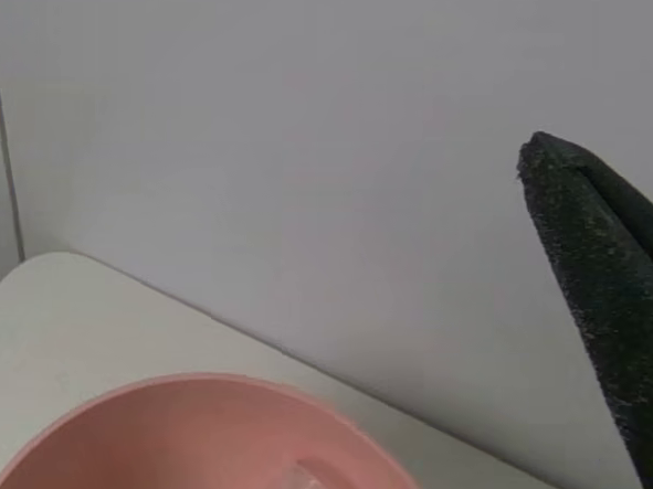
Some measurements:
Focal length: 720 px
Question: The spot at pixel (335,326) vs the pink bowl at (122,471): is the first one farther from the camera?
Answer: Yes.

